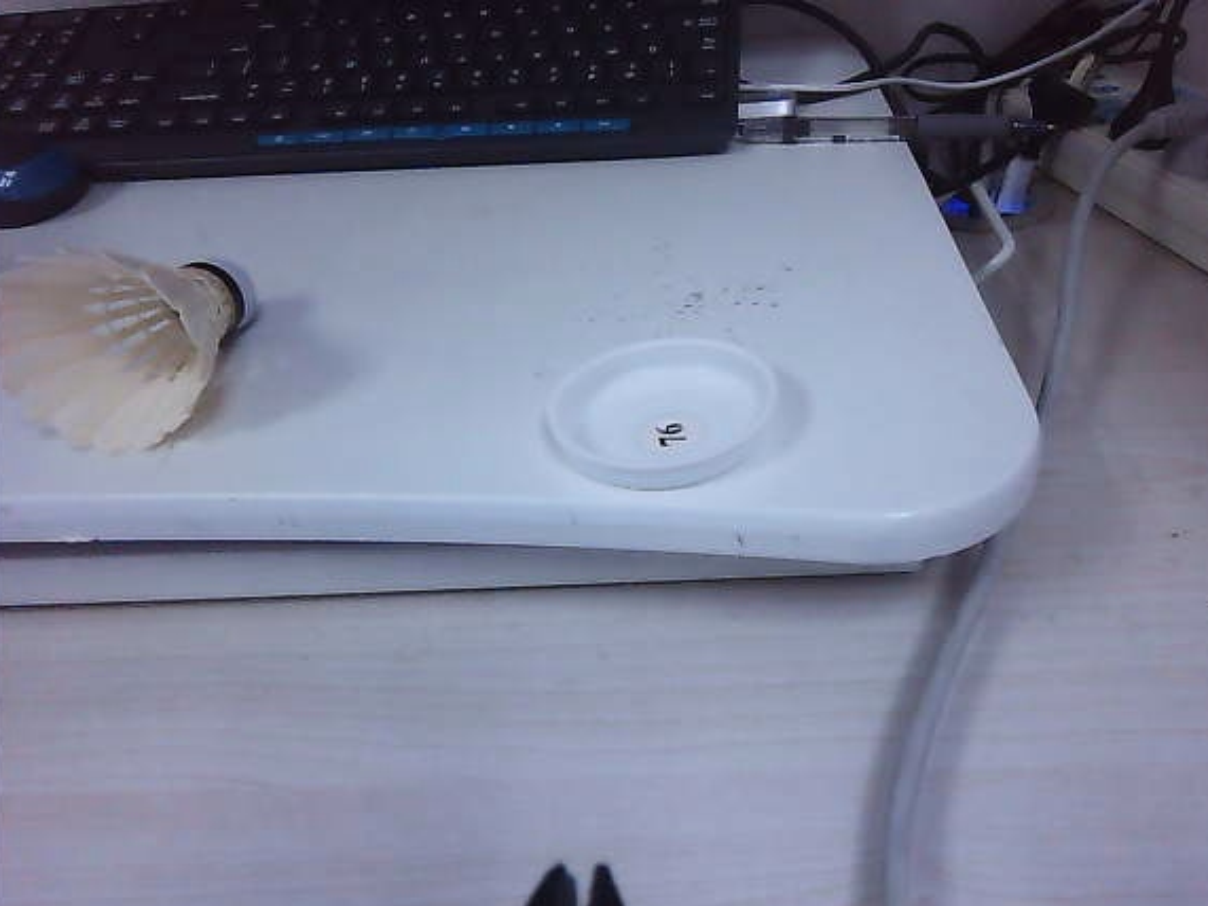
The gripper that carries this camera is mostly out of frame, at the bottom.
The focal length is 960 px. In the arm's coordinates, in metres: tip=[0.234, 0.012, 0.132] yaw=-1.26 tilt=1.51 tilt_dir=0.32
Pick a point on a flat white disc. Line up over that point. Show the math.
Flat white disc: at (665, 413)
Spot straight below the gripper: below the image
Gap right in the image ≈ -0.004 m
Gap up in the image ≈ 0.194 m
Image right, in the arm's axes = (cos(yaw), sin(yaw)) = (cos(-1.26), sin(-1.26)) = (0.306, -0.952)
Image up, in the arm's axes = (-sin(yaw), cos(yaw)) = (0.952, 0.306)
Move = gap right * image right + gap up * image up = -0.004 * (0.306, -0.952) + 0.194 * (0.952, 0.306) = (0.183, 0.063) m
Goal = tip + move = (0.234, 0.012) + (0.183, 0.063) = (0.417, 0.075) m
Length of the move = sqrt(0.183^2 + 0.063^2) = 0.194 m
Lined up before the move (within 0.02 m)? 0.194 >= 0.02, so no
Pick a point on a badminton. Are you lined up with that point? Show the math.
Badminton: at (104, 341)
Spot straight below the gripper: below the image
Gap right in the image ≈ -0.173 m
Gap up in the image ≈ 0.209 m
Image right, in the arm's axes = (cos(yaw), sin(yaw)) = (cos(-1.26), sin(-1.26)) = (0.306, -0.952)
Image up, in the arm's axes = (-sin(yaw), cos(yaw)) = (0.952, 0.306)
Move = gap right * image right + gap up * image up = -0.173 * (0.306, -0.952) + 0.209 * (0.952, 0.306) = (0.146, 0.229) m
Goal = tip + move = (0.234, 0.012) + (0.146, 0.229) = (0.380, 0.241) m
Length of the move = sqrt(0.146^2 + 0.229^2) = 0.272 m
Lined up (within 0.02 m)? 0.272 >= 0.02, so no
